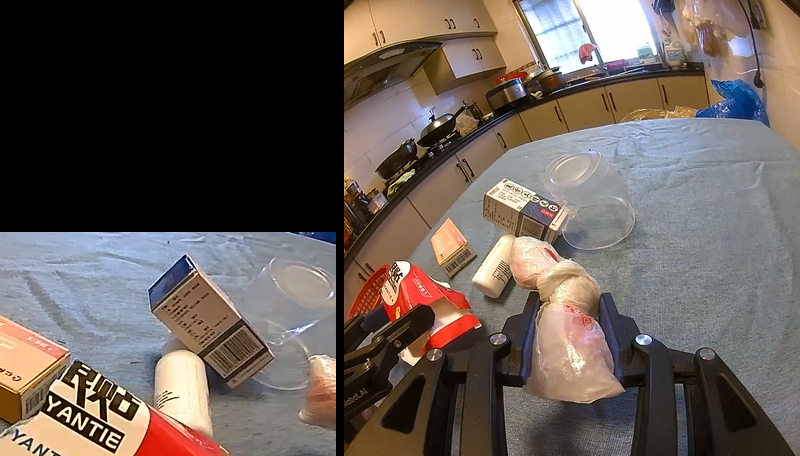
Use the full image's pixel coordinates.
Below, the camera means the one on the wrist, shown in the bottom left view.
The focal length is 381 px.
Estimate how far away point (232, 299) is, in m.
0.339
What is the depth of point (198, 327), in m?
0.212
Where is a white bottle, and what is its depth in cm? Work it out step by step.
Location: (184, 388)
Endpoints: (153, 398), (209, 391)
Apparent size = √((209 − 153)² + (398 − 391)²) = 56 px
Real size ≈ 2.9 cm
Depth = focal length × real size ÷ apparent size = 381 × 2.9 ÷ 56 = 19.7 cm
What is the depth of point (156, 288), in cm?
22.0
